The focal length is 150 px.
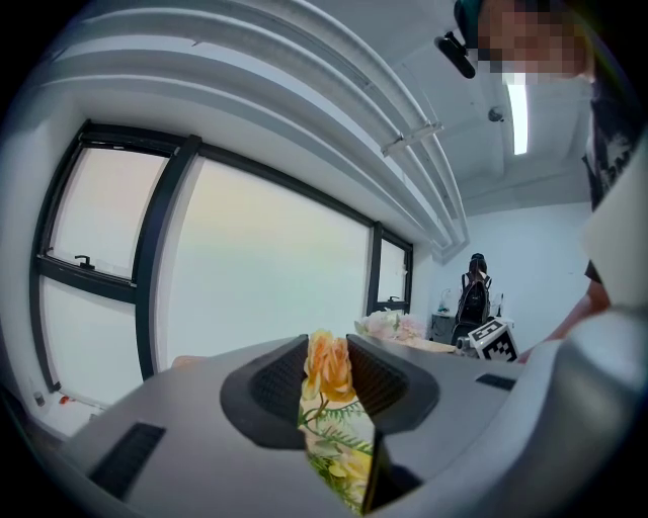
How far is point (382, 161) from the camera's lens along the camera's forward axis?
3.375ft

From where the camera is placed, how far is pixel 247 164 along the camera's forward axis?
834 millimetres

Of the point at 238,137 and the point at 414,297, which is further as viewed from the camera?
the point at 414,297

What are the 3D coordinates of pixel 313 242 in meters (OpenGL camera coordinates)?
(-0.085, 0.141, -1.189)

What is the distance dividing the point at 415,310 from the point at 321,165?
2146 millimetres

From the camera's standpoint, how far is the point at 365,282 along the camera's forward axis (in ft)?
5.00

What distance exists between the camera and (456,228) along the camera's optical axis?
1810mm

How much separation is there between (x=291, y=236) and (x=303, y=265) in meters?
0.23

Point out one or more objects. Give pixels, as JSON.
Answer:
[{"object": "orange-yellow bloom", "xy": [328, 368]}]

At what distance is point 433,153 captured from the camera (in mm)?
802

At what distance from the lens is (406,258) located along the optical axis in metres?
2.08

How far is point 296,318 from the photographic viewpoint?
1.06 meters

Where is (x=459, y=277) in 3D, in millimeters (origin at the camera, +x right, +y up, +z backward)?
(2414, -313, -2201)

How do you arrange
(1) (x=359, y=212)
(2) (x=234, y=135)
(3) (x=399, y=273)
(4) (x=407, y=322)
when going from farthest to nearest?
(3) (x=399, y=273) > (1) (x=359, y=212) > (2) (x=234, y=135) > (4) (x=407, y=322)

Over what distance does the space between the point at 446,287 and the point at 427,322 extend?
91.2 cm

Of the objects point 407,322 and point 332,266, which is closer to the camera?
point 407,322

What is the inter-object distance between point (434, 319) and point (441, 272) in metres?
0.94

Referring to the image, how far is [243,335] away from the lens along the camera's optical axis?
2.762 ft
